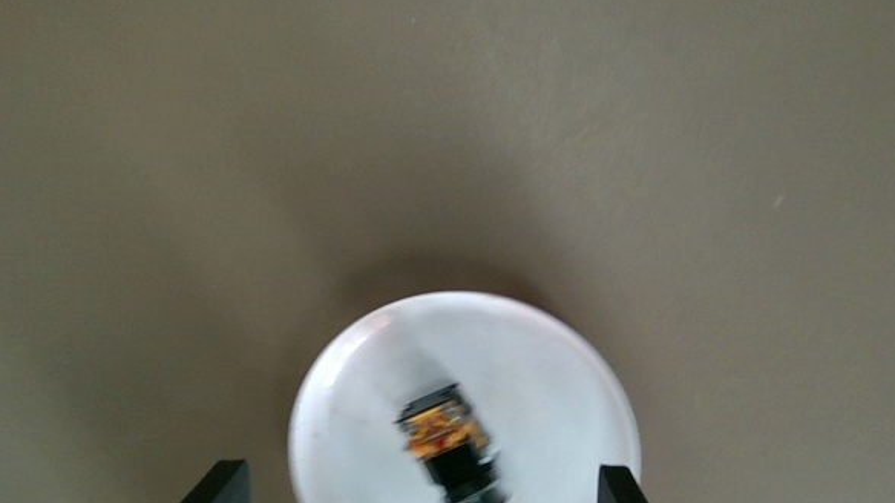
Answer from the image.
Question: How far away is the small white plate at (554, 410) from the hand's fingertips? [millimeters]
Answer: ~160 millimeters.

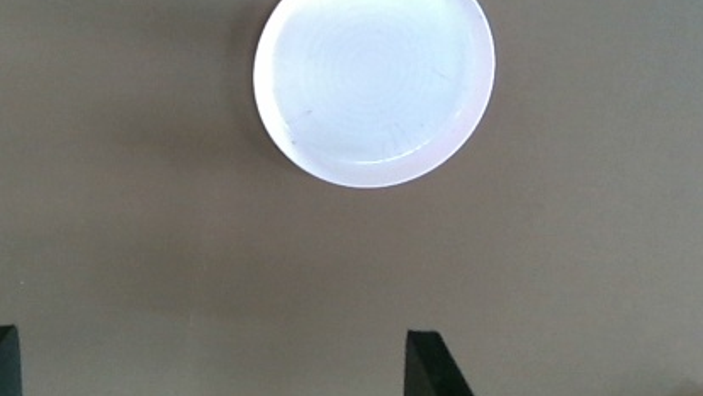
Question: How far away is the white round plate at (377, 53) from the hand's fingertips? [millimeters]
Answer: ~370 millimeters.

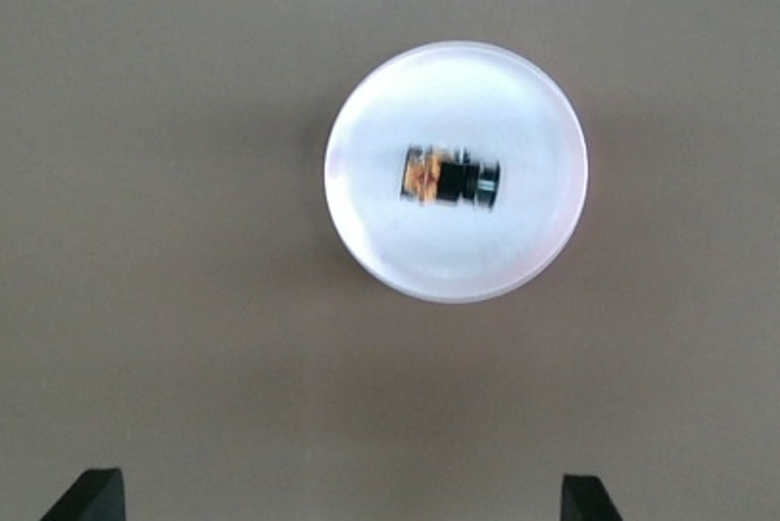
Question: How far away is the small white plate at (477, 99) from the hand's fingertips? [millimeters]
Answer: ~387 millimeters.

